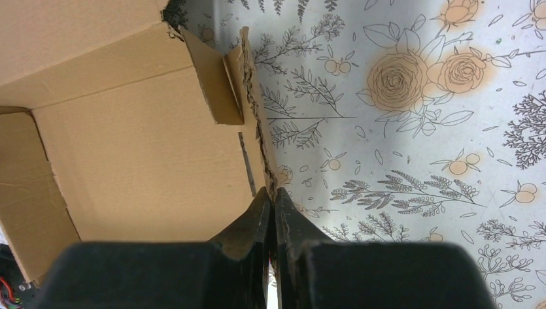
**Question:** How far do you reckon pixel x=491, y=12 is from pixel x=63, y=174 in centimeters?
**Answer:** 41.7

**Question:** How far do you reckon pixel x=135, y=231 is from pixel x=128, y=13 in centimeters?
**Answer:** 22.7

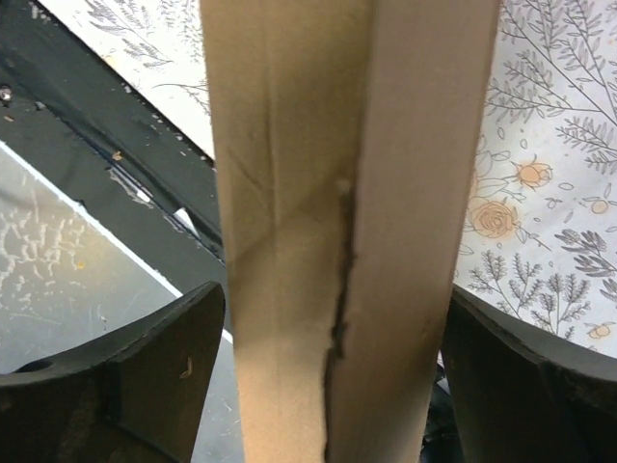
**Question:** How far do you reckon pixel x=469, y=382 is from pixel x=72, y=70 in centimeters?
**Answer:** 34.0

**Question:** How far do you reckon pixel x=86, y=214 is from pixel x=4, y=265 in centimeters?
**Answer:** 13.5

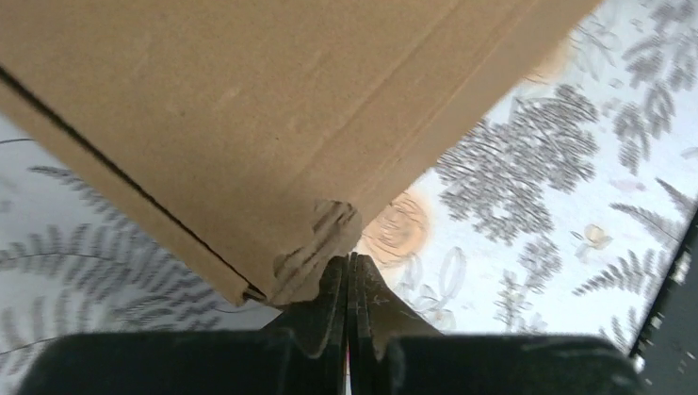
**Question:** How far do you reckon pixel x=586, y=36 is from pixel x=668, y=371 in centimeters?
**Answer:** 15.3

**Question:** How far do you reckon pixel x=213, y=320 is from pixel x=696, y=315 in centimeters?
**Answer:** 20.5

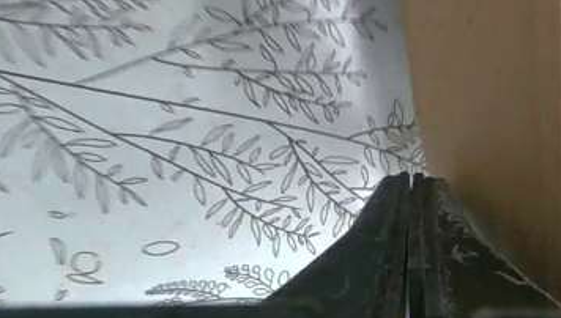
**Question:** How far do you reckon pixel x=19, y=243 is from pixel x=342, y=93 in centimeters?
**Answer:** 7.9

**Question:** How far do you reckon pixel x=249, y=290 is from pixel x=211, y=44 in centimeters?
**Answer:** 6.6

